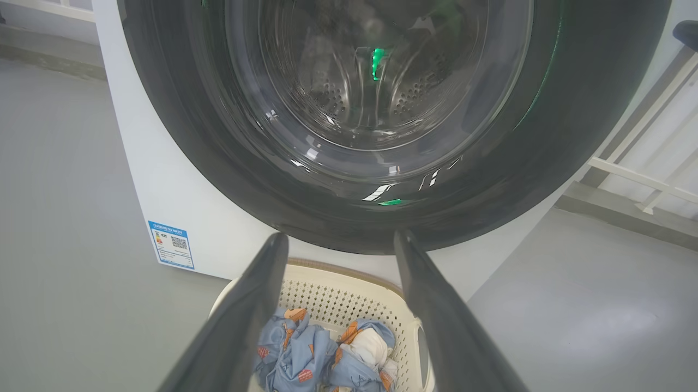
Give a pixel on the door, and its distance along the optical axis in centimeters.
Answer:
(164, 108), 29.2 centimeters

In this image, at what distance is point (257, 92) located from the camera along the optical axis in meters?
0.322

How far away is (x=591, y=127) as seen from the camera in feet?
0.794

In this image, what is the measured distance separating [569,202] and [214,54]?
153.1cm

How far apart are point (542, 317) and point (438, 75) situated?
70.1 centimetres

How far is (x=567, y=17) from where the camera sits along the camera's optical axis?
0.211m

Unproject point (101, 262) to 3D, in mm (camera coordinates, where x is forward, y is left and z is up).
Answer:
(505, 483, -101)

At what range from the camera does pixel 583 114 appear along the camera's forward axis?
24.0cm

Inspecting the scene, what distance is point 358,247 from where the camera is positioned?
37.2 cm

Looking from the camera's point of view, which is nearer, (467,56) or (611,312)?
(467,56)

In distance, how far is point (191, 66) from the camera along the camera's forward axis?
27.5 centimetres

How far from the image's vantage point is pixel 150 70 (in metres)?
0.269

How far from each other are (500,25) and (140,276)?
0.675 m

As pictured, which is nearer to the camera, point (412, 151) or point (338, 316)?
point (412, 151)

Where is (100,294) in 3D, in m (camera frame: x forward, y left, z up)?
(0.461, 0.444, -0.149)

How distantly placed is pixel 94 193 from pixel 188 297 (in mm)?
406

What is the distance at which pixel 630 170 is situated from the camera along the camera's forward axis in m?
1.267
